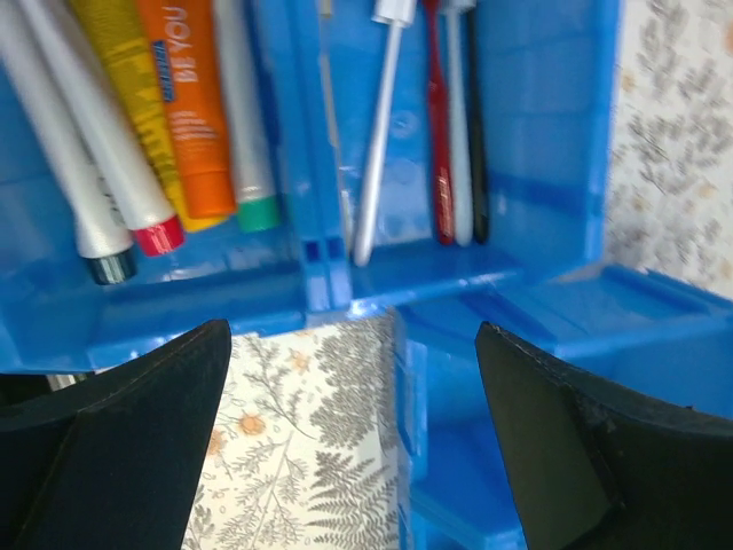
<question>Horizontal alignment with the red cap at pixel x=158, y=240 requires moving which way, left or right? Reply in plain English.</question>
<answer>Relative to my fingers, the red cap at pixel x=158, y=240 is on my left.</answer>
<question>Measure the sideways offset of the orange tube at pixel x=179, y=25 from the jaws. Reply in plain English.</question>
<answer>Laterally, the orange tube at pixel x=179, y=25 lies away from the gripper tips by 0.092 m left.</answer>
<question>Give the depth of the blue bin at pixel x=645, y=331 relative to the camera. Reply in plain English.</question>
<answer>Seen from the camera, the blue bin at pixel x=645, y=331 lies at a depth of 0.273 m.</answer>
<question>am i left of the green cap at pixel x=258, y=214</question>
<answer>No</answer>
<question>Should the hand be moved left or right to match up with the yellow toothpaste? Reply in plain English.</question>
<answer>To center on the yellow toothpaste, the arm must translate left.</answer>
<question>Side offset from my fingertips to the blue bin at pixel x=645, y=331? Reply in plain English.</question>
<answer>The left/right displacement of the blue bin at pixel x=645, y=331 relative to the tool tip is 0.178 m right.</answer>
